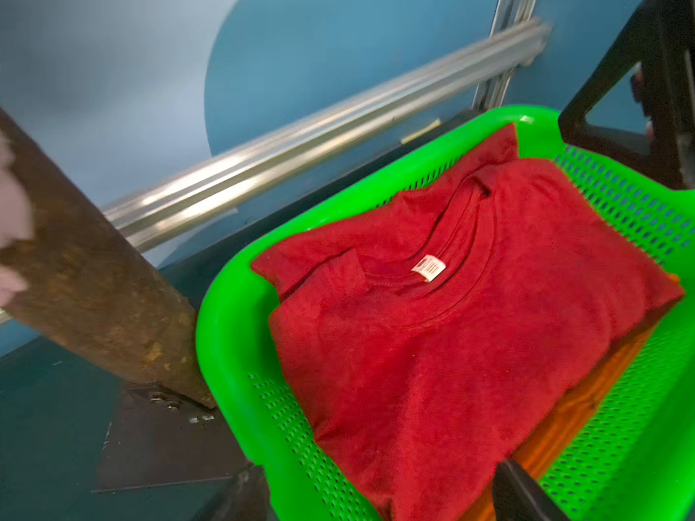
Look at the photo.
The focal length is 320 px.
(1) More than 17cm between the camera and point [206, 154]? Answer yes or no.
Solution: Yes.
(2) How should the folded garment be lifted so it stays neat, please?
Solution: Gently, supporting it from underneath
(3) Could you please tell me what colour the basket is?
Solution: Bright green
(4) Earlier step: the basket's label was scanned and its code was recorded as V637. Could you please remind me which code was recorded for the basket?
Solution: V637
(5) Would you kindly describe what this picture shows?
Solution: A folded red shirt lies on top of an orange item in a green plastic basket, with a metal rail and a blue wall behind it.
